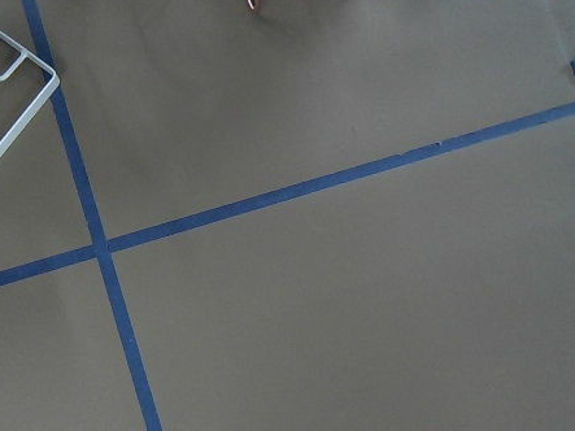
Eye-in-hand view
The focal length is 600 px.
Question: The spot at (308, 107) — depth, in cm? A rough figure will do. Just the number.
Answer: 47

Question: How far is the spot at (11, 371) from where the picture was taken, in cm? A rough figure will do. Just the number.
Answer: 40

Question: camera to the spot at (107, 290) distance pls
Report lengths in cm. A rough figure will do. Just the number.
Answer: 42

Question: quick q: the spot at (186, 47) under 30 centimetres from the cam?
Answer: No

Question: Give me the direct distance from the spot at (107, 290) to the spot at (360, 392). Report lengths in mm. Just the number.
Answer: 196

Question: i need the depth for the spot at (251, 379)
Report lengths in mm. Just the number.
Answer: 426

